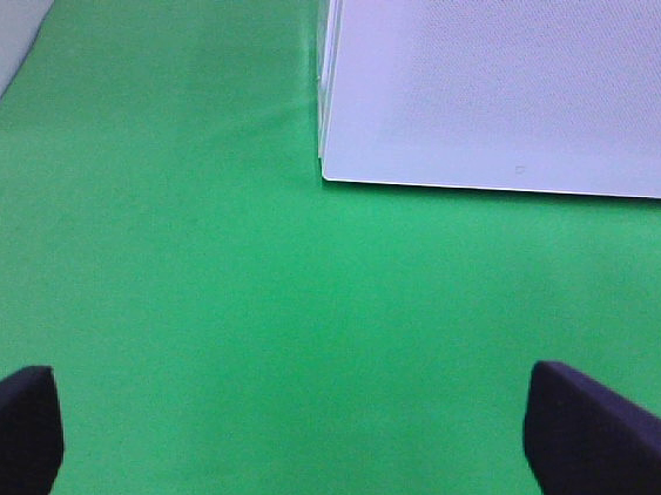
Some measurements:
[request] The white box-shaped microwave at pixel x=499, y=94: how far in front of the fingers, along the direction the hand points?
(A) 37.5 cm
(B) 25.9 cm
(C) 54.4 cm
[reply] A
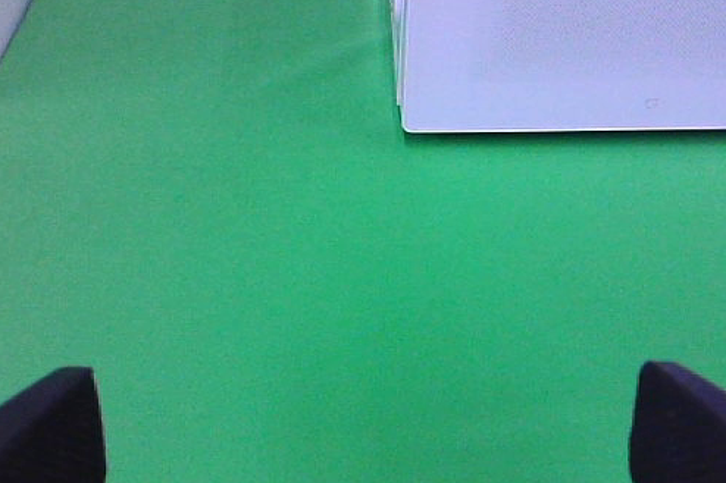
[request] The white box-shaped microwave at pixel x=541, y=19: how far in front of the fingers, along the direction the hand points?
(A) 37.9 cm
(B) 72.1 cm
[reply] A
